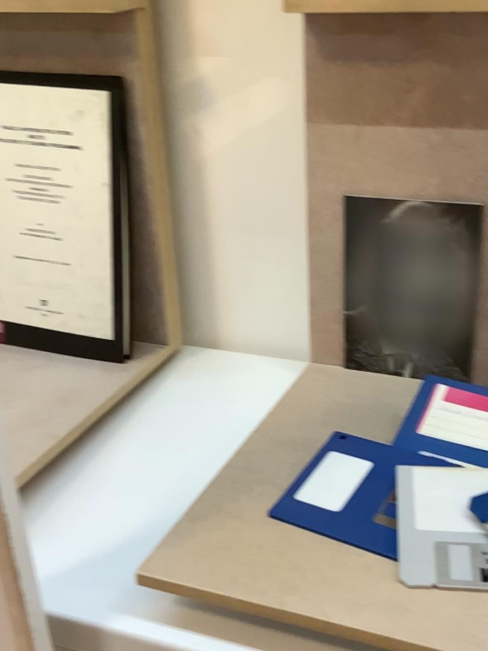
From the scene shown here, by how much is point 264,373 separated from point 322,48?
0.90ft

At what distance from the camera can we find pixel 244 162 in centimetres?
74

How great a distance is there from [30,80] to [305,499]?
41 centimetres

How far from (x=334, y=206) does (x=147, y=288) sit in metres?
0.19

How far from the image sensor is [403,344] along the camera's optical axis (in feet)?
2.27

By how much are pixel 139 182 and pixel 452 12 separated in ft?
0.94

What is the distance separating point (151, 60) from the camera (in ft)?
2.35

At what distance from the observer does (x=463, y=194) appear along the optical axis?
630 millimetres

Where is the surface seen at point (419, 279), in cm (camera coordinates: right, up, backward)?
(14, 4, -67)

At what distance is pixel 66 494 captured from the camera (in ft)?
2.06

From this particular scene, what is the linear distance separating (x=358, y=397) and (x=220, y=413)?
0.38ft

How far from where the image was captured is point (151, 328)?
77 cm

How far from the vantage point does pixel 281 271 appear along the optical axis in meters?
0.78

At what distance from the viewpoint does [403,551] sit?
490mm

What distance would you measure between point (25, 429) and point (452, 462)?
0.99 ft

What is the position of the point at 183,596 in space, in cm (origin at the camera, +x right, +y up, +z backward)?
(-4, -16, -51)

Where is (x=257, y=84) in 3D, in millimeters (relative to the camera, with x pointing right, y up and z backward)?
(11, 194, -707)

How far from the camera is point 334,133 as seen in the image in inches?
25.7
